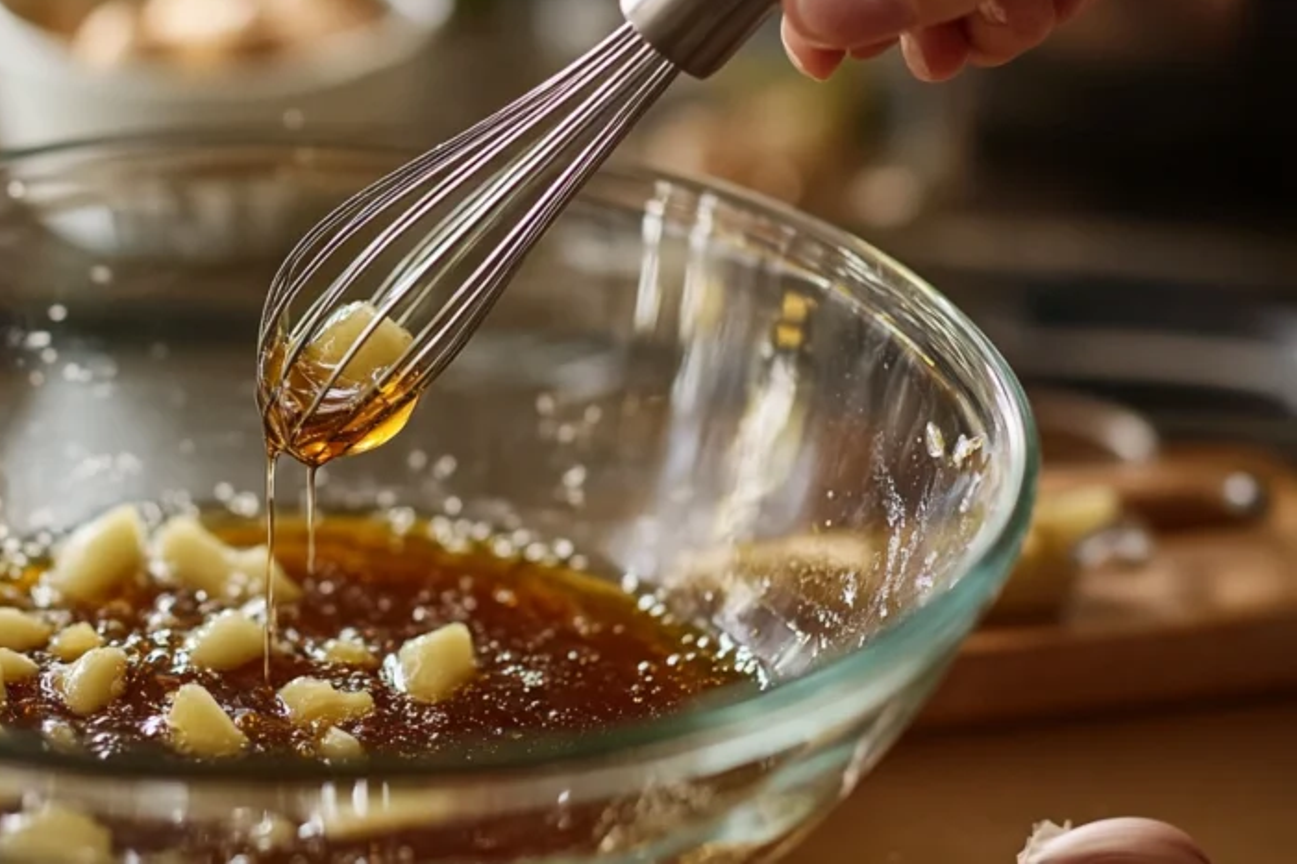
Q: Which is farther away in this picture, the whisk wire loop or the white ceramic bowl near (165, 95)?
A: the white ceramic bowl
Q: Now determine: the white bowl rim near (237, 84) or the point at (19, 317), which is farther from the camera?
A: the white bowl rim near (237, 84)
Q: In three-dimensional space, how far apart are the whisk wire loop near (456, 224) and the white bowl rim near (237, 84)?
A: 23.0 centimeters
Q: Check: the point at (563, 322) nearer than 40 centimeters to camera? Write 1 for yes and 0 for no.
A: 0
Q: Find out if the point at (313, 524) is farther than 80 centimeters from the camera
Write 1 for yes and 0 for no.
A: 0
